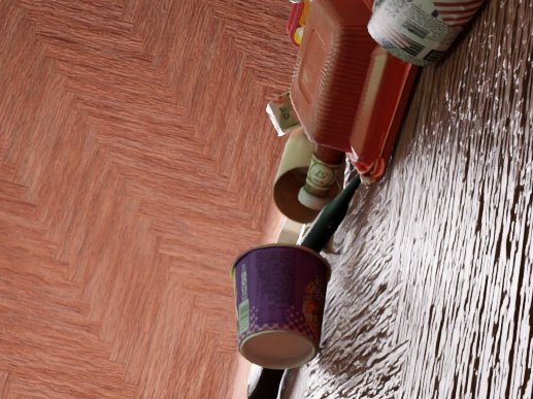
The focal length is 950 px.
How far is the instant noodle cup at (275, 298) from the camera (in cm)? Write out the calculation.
Edges: (279, 243), (279, 369)
True size ≈ 13.3 cm
Size in pixels = 369 - 243 = 126 px
Depth = focal length · true size / size in pixels = 950 · 13.3 / 126 = 100.3 cm
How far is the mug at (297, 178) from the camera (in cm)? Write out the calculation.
Edges: (298, 128), (298, 241)
True size ≈ 13.8 cm
Size in pixels = 241 - 128 = 113 px
Depth = focal length · true size / size in pixels = 950 · 13.8 / 113 = 116.0 cm
